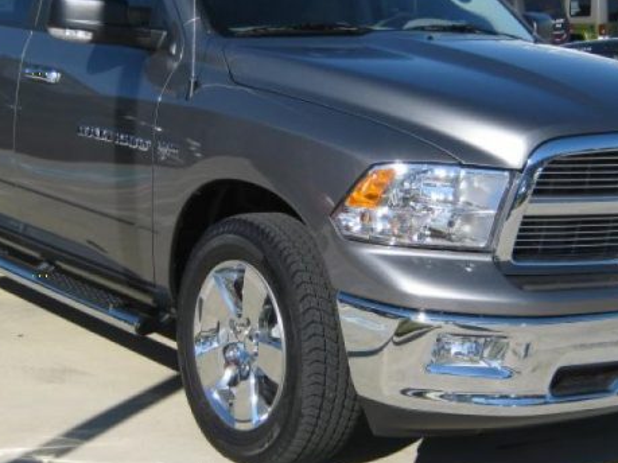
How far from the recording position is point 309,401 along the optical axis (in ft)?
13.1

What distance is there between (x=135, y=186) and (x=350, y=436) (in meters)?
1.28

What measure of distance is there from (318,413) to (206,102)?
3.94ft

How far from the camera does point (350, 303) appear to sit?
12.5 feet

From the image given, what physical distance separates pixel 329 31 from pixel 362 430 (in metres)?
1.53

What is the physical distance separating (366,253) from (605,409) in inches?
35.1

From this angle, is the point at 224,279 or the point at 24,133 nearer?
the point at 224,279

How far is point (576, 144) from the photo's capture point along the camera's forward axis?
12.5 ft

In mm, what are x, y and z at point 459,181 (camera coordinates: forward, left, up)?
(3768, -450, 151)

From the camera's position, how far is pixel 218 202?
457cm

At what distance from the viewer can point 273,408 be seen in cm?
412

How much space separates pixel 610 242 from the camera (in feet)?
13.1

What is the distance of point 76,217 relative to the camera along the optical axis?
521cm

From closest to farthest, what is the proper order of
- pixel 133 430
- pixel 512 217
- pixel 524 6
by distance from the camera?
pixel 512 217 < pixel 133 430 < pixel 524 6

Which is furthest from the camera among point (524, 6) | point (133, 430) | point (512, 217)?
point (524, 6)

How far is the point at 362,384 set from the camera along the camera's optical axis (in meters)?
3.84

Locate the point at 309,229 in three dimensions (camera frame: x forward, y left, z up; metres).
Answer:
(4.02, 0.00, 0.01)

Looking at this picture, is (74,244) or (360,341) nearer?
(360,341)

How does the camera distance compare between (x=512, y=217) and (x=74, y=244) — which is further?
(x=74, y=244)

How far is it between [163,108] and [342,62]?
2.43 feet

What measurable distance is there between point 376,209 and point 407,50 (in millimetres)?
962

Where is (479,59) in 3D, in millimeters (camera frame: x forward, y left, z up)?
(4454, -605, 607)

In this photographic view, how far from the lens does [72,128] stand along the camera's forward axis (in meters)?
5.11
